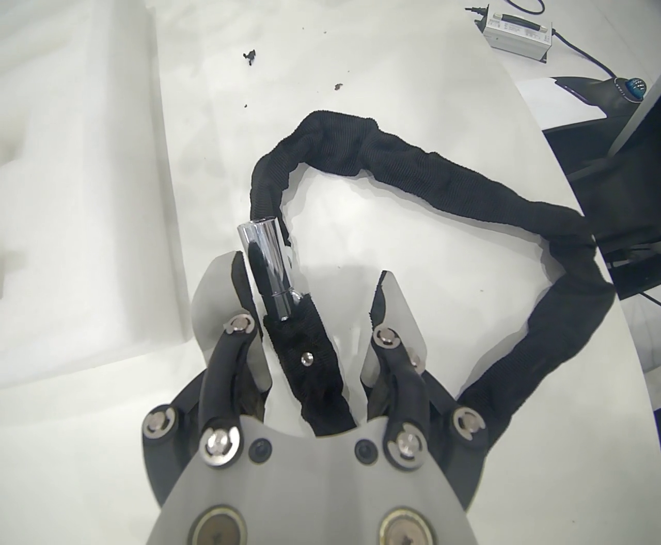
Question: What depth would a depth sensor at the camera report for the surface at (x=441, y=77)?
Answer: Roughly 6.8 inches

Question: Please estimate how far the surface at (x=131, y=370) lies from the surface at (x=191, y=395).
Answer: Roughly 4.0 inches

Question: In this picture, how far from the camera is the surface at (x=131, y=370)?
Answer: Roughly 5.7 inches

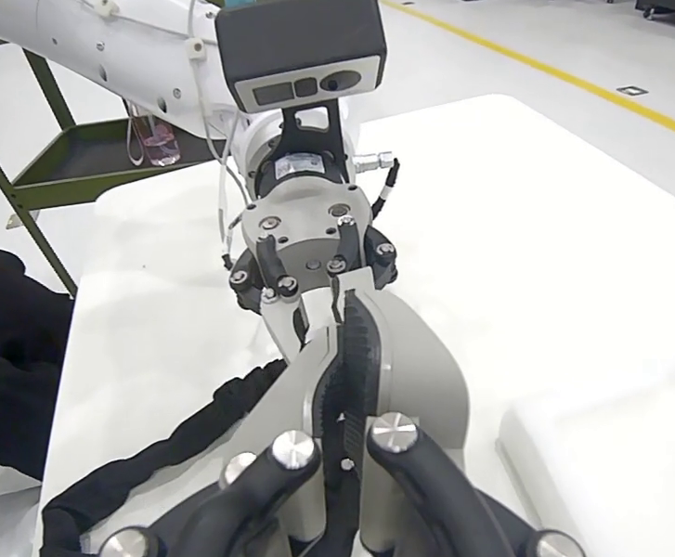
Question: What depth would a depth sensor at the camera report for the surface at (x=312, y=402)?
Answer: Roughly 3.9 inches

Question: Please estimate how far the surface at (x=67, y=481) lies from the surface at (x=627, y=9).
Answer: Roughly 194.5 inches

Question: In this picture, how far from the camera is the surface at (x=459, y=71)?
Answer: Roughly 115.8 inches

